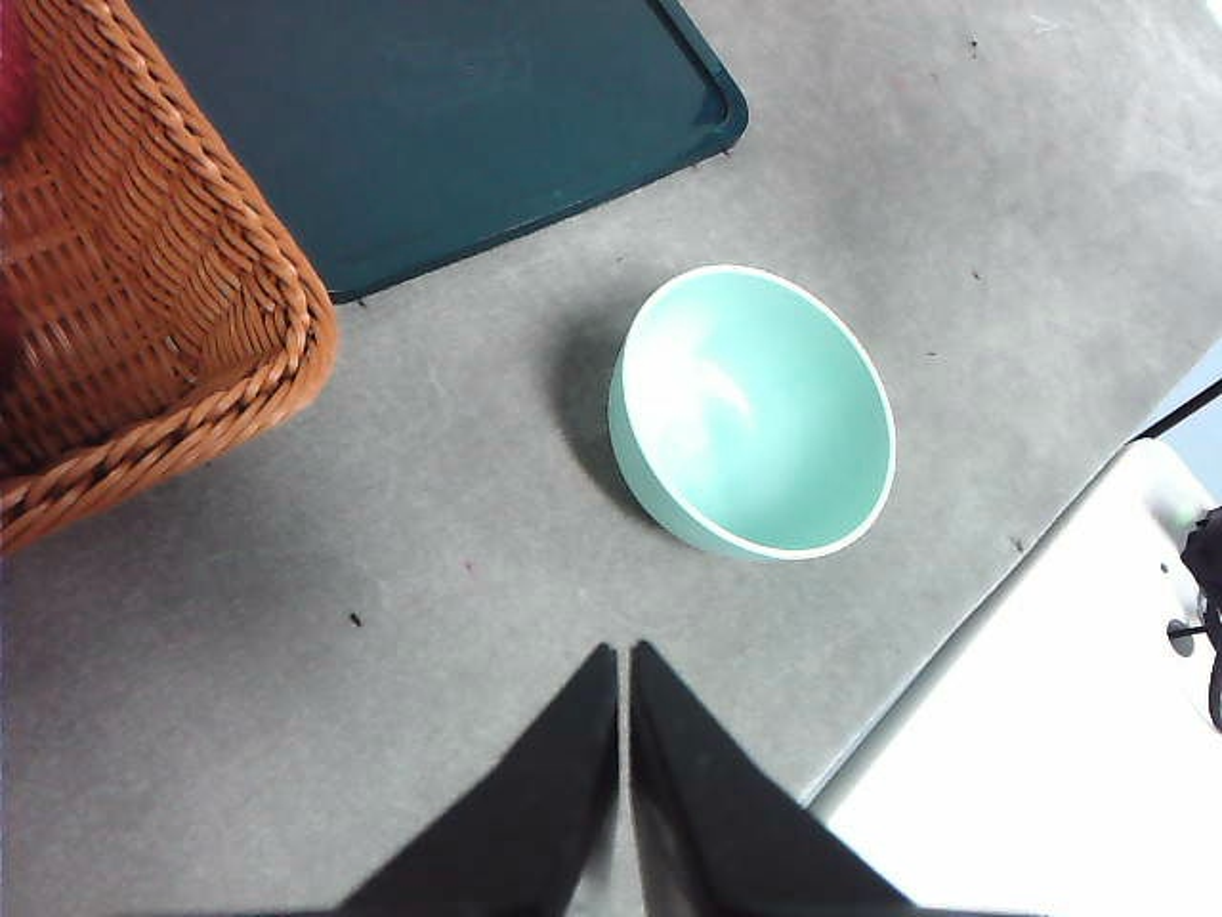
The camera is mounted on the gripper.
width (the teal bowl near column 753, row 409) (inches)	4.7
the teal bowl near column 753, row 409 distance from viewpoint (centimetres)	39.5
